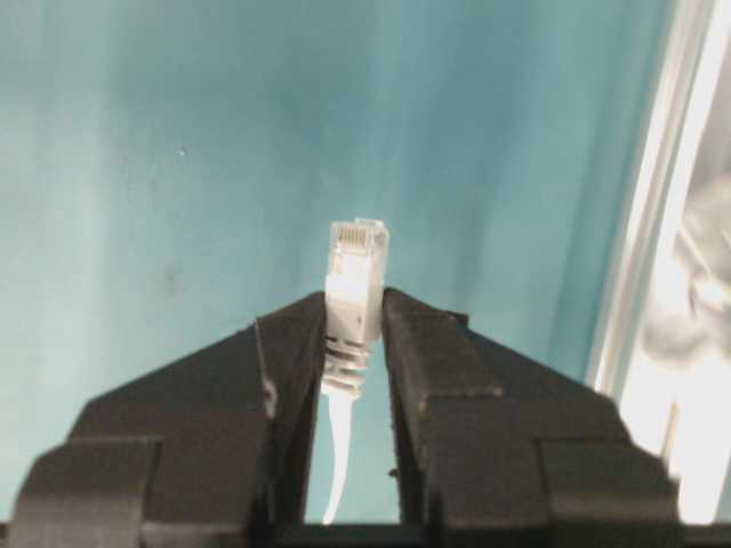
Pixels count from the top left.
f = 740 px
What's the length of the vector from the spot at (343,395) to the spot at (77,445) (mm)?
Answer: ~91 millimetres
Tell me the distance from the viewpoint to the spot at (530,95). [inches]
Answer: It's 7.6 inches away.
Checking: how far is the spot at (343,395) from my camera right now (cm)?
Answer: Around 16.3 centimetres.
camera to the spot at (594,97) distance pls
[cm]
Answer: Roughly 19.2 centimetres.
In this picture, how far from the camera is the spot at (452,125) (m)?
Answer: Approximately 0.194 metres.
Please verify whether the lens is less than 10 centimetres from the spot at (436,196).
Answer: no
